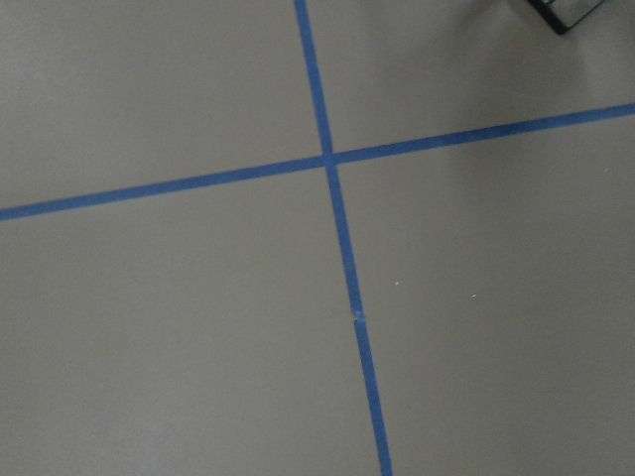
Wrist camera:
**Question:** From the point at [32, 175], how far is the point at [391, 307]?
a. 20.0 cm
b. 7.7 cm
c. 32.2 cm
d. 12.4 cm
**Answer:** c.

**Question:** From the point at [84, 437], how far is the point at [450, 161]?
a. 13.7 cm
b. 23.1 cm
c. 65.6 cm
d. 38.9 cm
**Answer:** d.

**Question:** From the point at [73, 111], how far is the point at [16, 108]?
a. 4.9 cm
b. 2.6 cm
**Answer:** a.

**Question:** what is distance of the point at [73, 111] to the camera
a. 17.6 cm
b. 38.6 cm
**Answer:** b.

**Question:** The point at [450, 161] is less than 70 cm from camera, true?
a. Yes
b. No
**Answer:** a.

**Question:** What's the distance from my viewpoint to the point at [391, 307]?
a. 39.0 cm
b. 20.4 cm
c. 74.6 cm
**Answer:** a.

